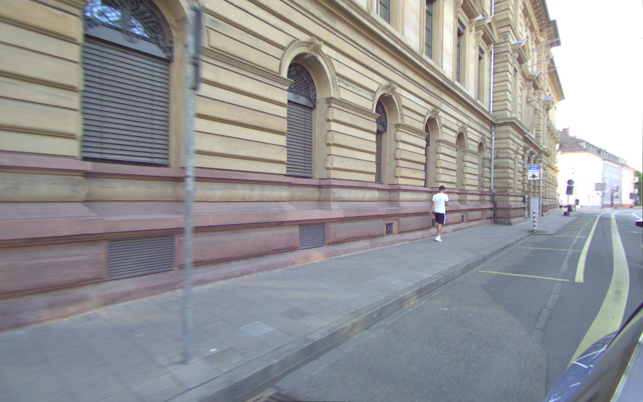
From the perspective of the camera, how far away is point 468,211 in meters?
15.2

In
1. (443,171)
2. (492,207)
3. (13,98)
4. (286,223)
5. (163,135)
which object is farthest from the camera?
(492,207)

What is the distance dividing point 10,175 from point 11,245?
2.28 ft

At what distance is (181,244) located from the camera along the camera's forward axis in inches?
189

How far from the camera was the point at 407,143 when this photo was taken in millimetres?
10652

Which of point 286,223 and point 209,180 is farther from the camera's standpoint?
point 286,223

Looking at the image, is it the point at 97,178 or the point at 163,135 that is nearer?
the point at 97,178

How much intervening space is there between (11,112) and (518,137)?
22.2 metres

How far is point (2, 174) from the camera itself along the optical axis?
3407 mm

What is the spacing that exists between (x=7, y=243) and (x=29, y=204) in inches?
17.1

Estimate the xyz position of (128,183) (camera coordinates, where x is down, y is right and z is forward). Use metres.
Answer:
(-0.19, -2.64, 4.63)

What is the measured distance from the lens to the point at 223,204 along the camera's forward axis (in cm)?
541

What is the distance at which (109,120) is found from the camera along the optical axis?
15.1 ft

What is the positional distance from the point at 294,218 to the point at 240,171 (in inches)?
56.4

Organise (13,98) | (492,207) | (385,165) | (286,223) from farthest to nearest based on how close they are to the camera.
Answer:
(492,207) > (385,165) > (286,223) > (13,98)

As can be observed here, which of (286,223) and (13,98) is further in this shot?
(286,223)

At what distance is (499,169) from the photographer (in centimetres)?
1889

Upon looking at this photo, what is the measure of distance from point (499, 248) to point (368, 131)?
5245 mm

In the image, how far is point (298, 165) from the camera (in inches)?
296

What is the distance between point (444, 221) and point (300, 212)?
20.4ft

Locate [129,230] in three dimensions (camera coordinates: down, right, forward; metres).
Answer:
(0.41, -2.39, 4.24)

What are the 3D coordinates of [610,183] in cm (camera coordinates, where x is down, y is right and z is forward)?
(-323, 7045, 7992)

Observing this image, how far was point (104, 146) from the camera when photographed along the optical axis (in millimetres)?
4549
